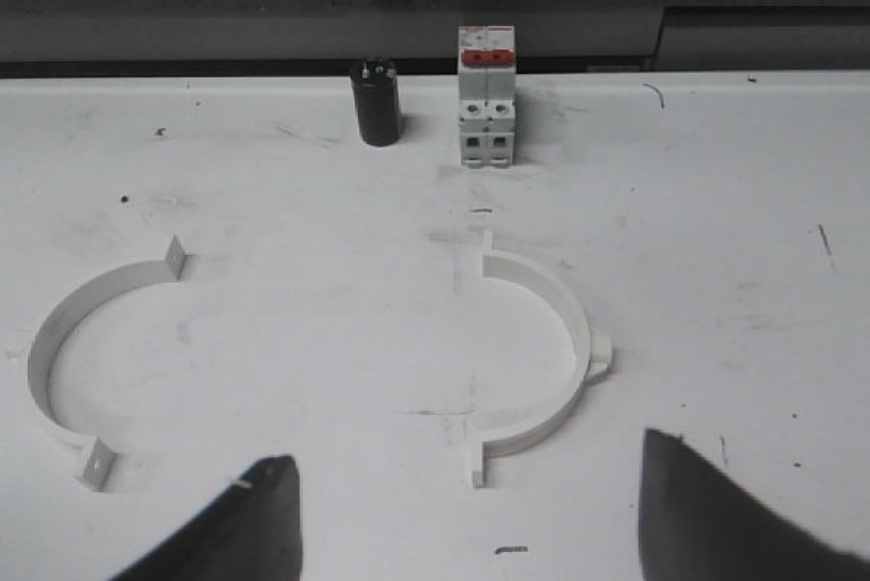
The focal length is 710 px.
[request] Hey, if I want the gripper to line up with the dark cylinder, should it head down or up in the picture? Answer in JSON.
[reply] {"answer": "up"}
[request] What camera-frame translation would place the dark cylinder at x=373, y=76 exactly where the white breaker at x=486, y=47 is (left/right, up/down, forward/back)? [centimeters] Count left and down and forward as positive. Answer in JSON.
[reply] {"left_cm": -7.1, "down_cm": -1.2, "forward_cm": -1.9}
